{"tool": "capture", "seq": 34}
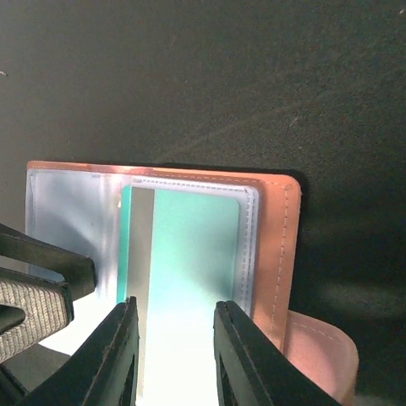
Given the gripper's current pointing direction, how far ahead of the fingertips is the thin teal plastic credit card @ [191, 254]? That'd be 0.027 metres.
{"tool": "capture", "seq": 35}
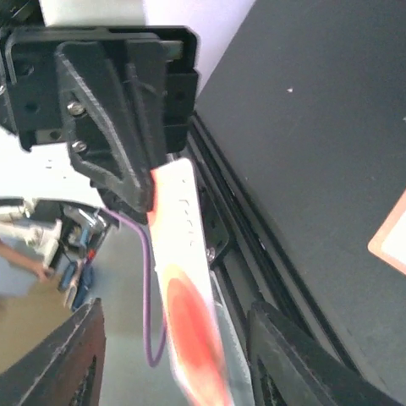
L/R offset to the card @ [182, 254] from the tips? 0.002 metres to the right, more or less.
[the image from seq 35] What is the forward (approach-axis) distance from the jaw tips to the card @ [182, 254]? Approximately 0.018 metres.
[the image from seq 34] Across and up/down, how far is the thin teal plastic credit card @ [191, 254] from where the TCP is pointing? Shift it 0.006 metres to the right and 0.004 metres up.
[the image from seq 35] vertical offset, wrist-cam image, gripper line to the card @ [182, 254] Moving 0.010 metres up aligns it.
